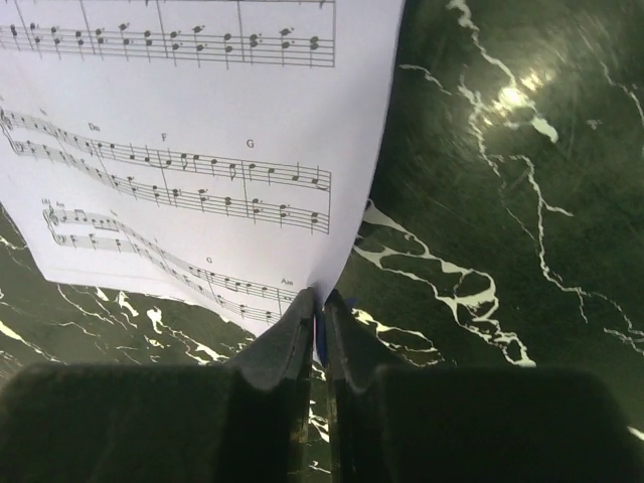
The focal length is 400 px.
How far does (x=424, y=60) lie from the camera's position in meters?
0.13

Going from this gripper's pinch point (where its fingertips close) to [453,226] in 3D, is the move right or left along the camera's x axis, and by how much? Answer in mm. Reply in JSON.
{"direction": "right", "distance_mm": 56}

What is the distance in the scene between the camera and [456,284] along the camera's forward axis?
17.9 centimetres

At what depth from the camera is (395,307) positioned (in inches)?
7.68

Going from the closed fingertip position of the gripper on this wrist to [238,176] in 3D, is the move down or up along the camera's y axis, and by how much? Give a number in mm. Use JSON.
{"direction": "up", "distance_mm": 48}

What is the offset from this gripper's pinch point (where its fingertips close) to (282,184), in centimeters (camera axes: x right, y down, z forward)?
(-1.5, -4.4, 1.1)

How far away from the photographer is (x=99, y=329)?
0.847 ft

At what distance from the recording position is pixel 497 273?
0.563ft

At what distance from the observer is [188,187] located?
0.17 meters

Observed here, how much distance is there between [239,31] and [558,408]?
5.50 inches

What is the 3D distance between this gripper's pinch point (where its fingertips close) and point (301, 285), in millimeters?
37

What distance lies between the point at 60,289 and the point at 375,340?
0.23 meters

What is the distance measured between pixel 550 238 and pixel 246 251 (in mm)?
130

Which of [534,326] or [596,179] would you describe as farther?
[534,326]

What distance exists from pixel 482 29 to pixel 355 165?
0.196ft

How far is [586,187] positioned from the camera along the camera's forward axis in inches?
5.63

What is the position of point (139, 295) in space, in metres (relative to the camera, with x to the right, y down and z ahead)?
(-0.107, 0.029, 0.229)

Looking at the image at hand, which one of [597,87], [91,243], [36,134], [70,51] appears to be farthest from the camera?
[91,243]

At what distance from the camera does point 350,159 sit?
0.489 feet

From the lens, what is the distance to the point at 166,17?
134mm

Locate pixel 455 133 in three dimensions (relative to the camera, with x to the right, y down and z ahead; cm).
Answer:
(4.8, -4.0, 14.2)

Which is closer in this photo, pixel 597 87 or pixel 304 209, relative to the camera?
pixel 597 87

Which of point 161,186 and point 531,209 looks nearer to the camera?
point 531,209

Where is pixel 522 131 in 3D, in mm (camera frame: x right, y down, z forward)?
(70, -40, 137)

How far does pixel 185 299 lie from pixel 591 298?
0.20 metres

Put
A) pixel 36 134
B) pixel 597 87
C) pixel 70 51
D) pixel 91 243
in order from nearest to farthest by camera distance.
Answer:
pixel 597 87
pixel 70 51
pixel 36 134
pixel 91 243

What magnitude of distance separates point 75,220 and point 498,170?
0.663ft
